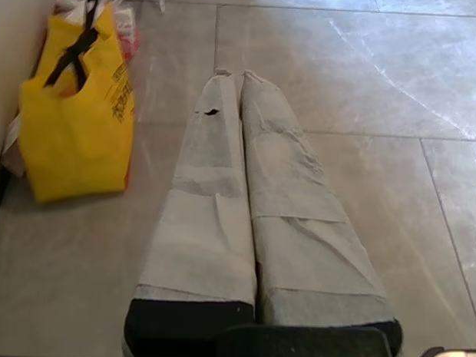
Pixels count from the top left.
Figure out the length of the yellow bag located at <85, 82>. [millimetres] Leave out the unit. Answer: 297
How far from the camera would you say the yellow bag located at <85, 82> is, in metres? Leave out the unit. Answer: 0.709
